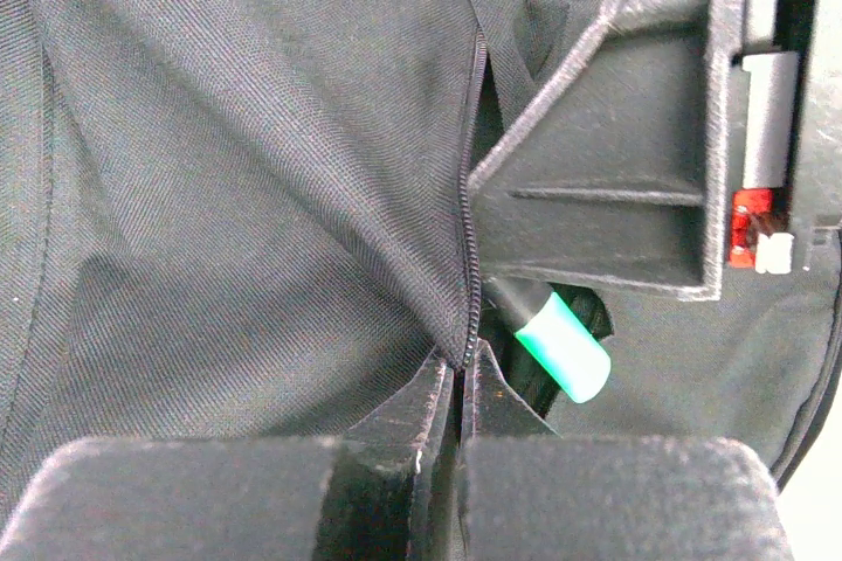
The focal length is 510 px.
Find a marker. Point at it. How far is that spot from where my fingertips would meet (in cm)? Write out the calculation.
Where the fingertips would meet: at (464, 350), depth ~ 14.9 cm
Marker: at (540, 320), depth ~ 15.9 cm
Forward = object depth - fingertip depth = 15.9 - 14.9 = 1.0 cm
Right of the fingertips ~ 2.3 cm
Down from the fingertips ~ -0.8 cm
Total distance = sqrt(forward**2 + right**2 + down**2) = sqrt(1.0**2 + 2.3**2 + (-0.8)**2) = 2.6 cm
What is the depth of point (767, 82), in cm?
9.7
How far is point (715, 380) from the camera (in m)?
0.246
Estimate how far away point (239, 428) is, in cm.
14.4
